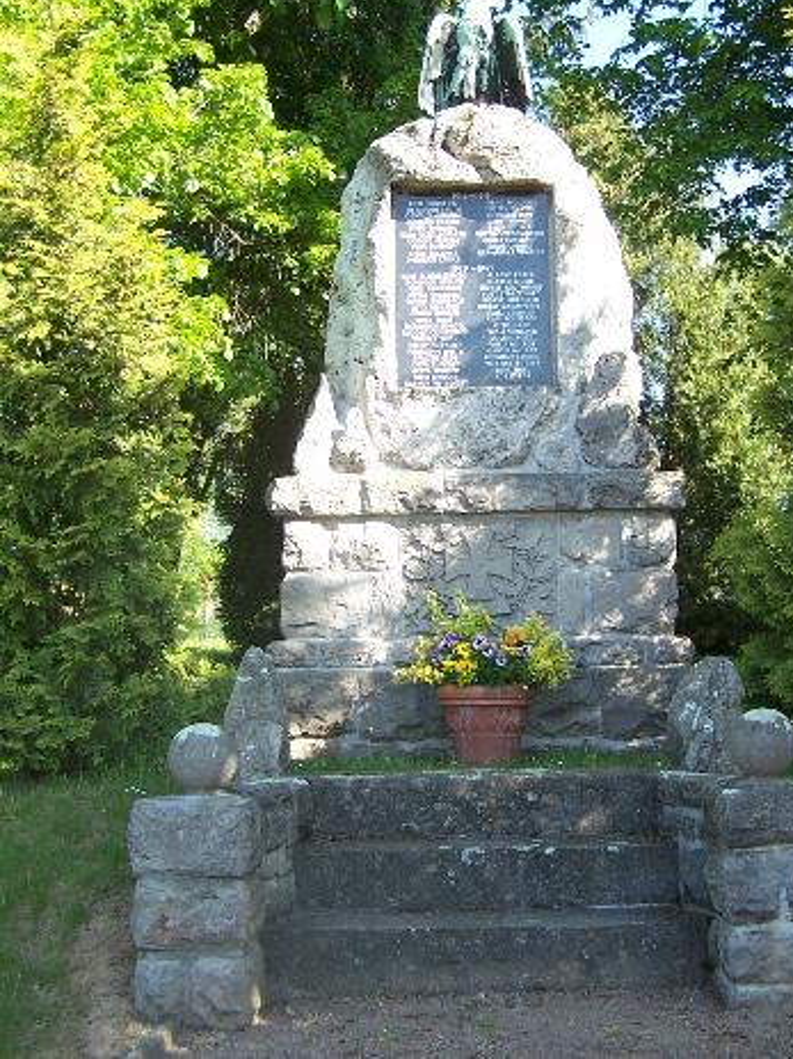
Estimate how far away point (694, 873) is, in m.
5.945
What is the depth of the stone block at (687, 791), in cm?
604.3
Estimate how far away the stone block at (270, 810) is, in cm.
598.0
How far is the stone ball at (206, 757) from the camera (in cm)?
547.7
